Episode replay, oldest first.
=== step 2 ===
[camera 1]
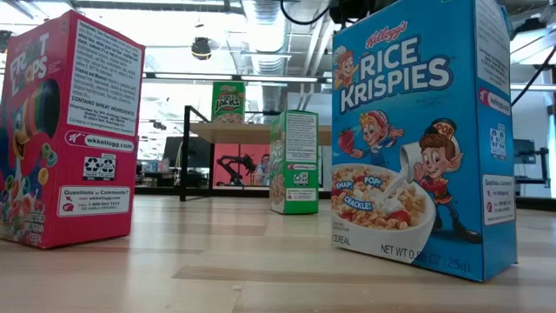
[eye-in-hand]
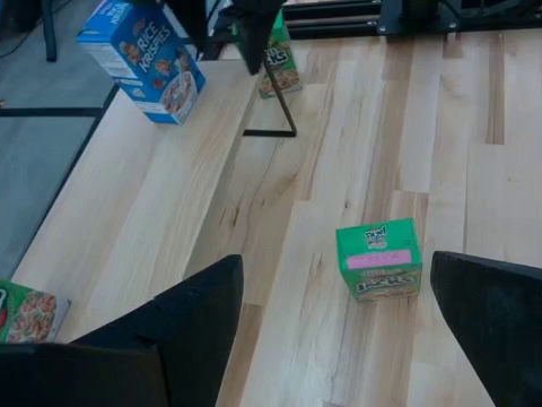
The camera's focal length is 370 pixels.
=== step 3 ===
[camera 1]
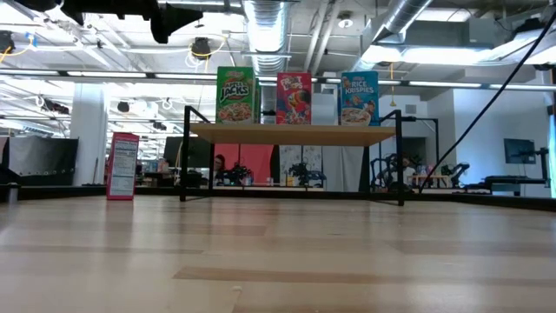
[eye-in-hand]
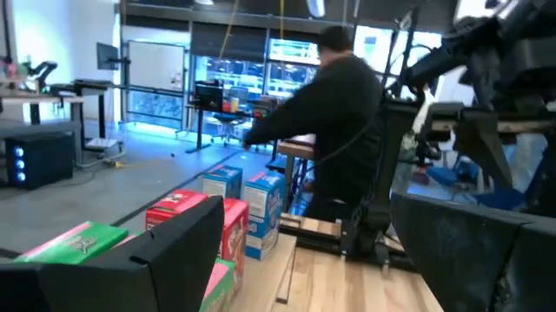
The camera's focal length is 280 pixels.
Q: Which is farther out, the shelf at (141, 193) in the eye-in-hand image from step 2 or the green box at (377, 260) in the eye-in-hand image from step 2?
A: The shelf.
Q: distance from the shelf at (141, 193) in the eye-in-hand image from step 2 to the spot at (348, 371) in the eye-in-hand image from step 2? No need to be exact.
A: 29cm.
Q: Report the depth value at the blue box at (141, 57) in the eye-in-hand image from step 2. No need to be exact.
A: 37cm.
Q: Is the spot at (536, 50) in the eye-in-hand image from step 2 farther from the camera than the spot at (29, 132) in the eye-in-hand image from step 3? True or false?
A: False.
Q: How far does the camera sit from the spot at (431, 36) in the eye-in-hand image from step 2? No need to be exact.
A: 58cm.
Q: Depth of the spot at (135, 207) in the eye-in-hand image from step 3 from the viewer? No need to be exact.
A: 242cm.
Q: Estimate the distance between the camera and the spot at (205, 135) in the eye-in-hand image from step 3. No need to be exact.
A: 460cm.
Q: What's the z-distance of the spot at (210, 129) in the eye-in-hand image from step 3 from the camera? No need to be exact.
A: 454cm.
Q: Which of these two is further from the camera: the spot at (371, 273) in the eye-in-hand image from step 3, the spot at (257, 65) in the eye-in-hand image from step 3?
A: The spot at (257, 65) in the eye-in-hand image from step 3.
